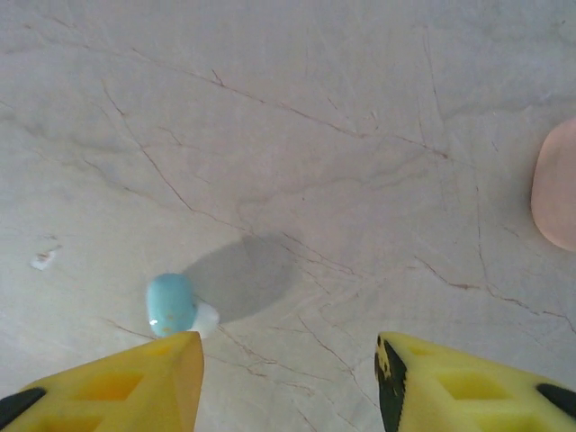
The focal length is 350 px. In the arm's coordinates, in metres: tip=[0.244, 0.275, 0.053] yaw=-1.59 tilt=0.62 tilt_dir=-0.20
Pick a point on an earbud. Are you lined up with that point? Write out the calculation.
Earbud: pixel (172, 305)
Spot straight below the gripper: (275, 327)
Gap right in the image ≈ -0.036 m
Gap up in the image ≈ 0.009 m
Image right, in the arm's axes = (cos(yaw), sin(yaw)) = (cos(-1.59), sin(-1.59)) = (-0.019, -1.000)
Image up, in the arm's axes = (-sin(yaw), cos(yaw)) = (1.000, -0.019)
Move = gap right × image right + gap up × image up = -0.036 × (-0.019, -1.000) + 0.009 × (1.000, -0.019) = (0.010, 0.036) m
Goal = tip + move = (0.244, 0.275) + (0.010, 0.036) = (0.254, 0.311) m
Length of the move = √(0.010² + 0.036²) = 0.037 m
Lined up (within 0.02 m)? 0.037 ≥ 0.02, so no
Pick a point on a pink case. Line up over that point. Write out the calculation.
Pink case: pixel (553, 184)
Spot straight below the gripper: (275, 327)
Gap right in the image ≈ 0.107 m
Gap up in the image ≈ 0.053 m
Image right, in the arm's axes = (cos(yaw), sin(yaw)) = (cos(-1.59), sin(-1.59)) = (-0.019, -1.000)
Image up, in the arm's axes = (-sin(yaw), cos(yaw)) = (1.000, -0.019)
Move = gap right × image right + gap up × image up = 0.107 × (-0.019, -1.000) + 0.053 × (1.000, -0.019) = (0.051, -0.108) m
Goal = tip + move = (0.244, 0.275) + (0.051, -0.108) = (0.295, 0.167) m
Length of the move = √(0.051² + (-0.108)²) = 0.119 m
Lined up to begin with (within 0.02 m)? 0.119 ≥ 0.02, so no
